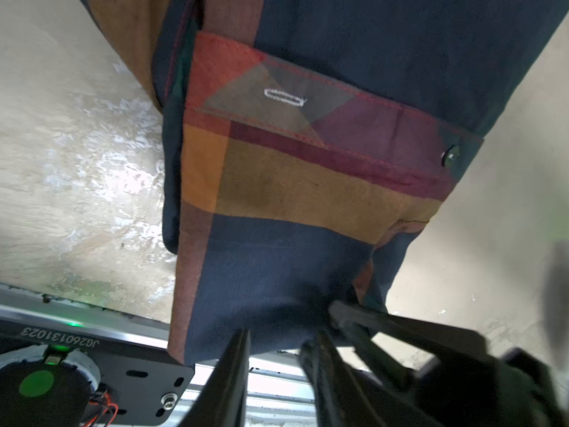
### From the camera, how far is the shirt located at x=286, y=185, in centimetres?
roughly 12.9 cm

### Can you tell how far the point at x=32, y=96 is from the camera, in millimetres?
roughly 117 mm

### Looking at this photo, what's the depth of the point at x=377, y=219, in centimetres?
roughly 15.1 cm

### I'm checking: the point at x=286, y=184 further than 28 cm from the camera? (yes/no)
no

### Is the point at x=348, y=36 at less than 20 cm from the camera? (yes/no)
yes

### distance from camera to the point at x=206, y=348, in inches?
roughly 5.7 in

